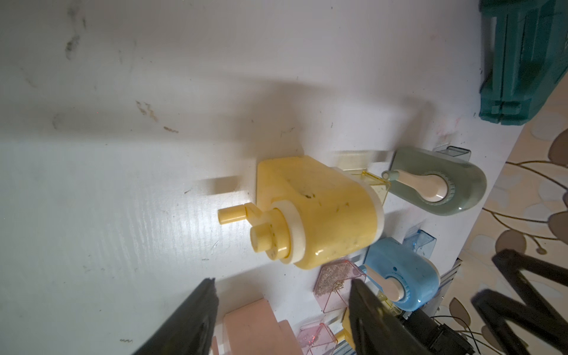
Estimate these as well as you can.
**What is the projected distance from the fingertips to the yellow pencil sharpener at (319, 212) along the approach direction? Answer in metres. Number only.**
0.028

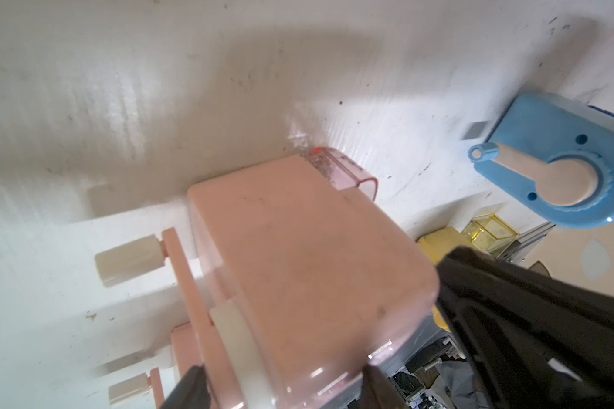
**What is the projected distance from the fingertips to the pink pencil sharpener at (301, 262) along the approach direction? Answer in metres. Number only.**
0.013

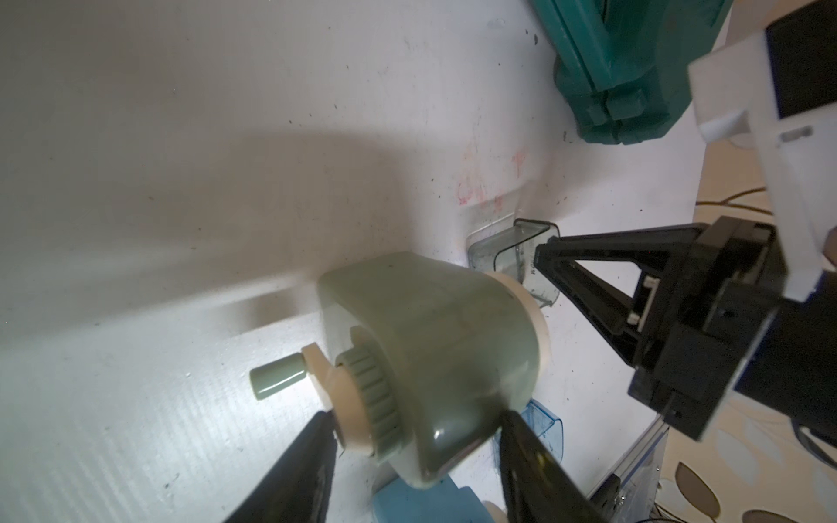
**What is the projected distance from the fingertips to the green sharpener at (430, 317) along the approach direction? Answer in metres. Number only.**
0.012

